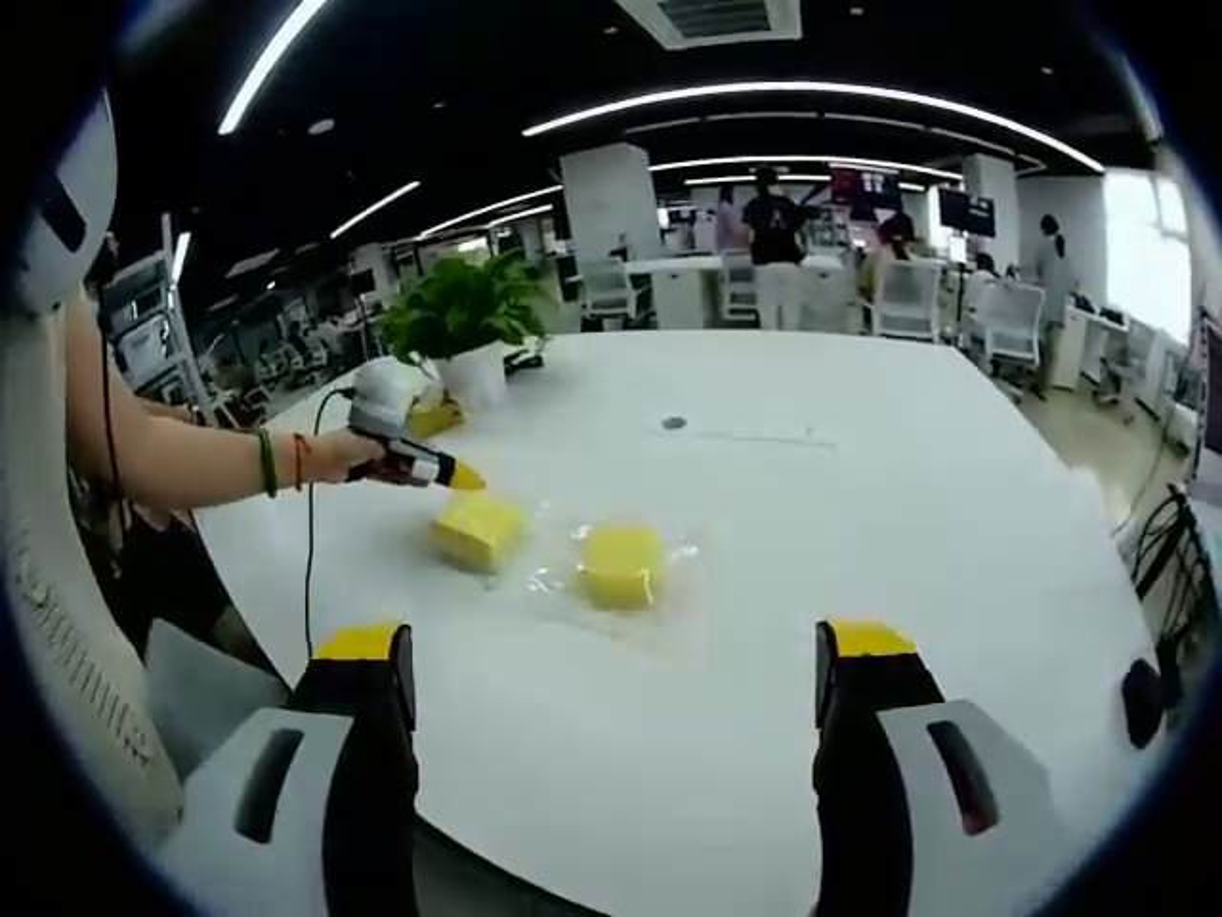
Judging by eye, the small yellow box at pixel <621, 554> is 35 cm from the camera.
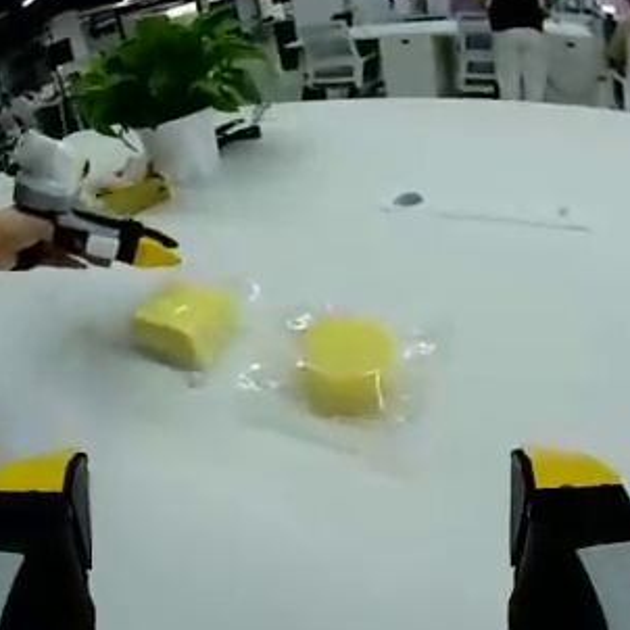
Judging by eye, the potted plant is 64 cm from the camera.
